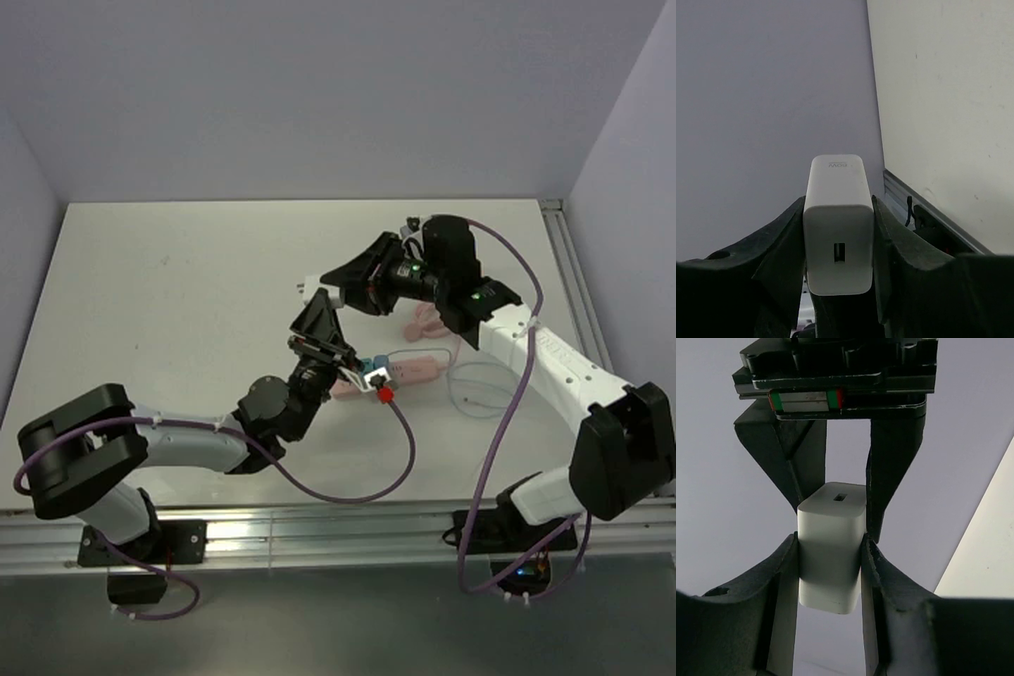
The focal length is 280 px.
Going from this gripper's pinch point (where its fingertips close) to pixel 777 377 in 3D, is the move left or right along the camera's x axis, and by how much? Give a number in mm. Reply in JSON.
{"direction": "left", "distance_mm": 19}

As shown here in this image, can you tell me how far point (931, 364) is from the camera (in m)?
0.093

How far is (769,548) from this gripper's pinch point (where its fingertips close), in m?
0.557

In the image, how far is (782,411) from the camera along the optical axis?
0.110 m

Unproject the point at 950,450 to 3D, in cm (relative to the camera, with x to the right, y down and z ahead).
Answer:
(21.7, -11.5, 56.8)

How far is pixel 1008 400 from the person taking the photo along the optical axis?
0.530 m

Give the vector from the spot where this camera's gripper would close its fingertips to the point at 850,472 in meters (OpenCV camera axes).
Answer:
(0.018, -0.092, 0.448)

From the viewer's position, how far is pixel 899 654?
57mm

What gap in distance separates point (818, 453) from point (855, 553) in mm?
64

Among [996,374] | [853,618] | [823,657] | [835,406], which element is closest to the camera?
[835,406]

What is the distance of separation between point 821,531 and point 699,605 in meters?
0.087

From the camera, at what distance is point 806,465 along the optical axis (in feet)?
0.475

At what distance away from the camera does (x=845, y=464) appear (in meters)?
0.593

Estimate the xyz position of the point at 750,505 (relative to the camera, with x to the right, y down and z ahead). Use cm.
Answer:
(-21.8, -0.4, 64.0)

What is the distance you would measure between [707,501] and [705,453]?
0.115 metres

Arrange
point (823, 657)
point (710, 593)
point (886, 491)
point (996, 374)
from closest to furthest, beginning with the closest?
point (710, 593)
point (886, 491)
point (996, 374)
point (823, 657)

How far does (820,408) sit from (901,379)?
0.103 ft

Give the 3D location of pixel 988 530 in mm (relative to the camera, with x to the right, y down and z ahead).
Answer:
(270, 44, 514)

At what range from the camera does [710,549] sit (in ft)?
2.253

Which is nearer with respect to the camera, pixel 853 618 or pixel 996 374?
pixel 996 374

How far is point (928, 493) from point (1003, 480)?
14.4 cm

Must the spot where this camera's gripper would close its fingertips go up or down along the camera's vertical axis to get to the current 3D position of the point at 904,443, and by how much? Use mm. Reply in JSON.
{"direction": "up", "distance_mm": 44}

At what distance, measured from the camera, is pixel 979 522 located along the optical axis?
0.558m

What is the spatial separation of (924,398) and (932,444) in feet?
1.637

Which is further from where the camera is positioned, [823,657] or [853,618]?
[823,657]

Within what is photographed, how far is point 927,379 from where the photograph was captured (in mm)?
95
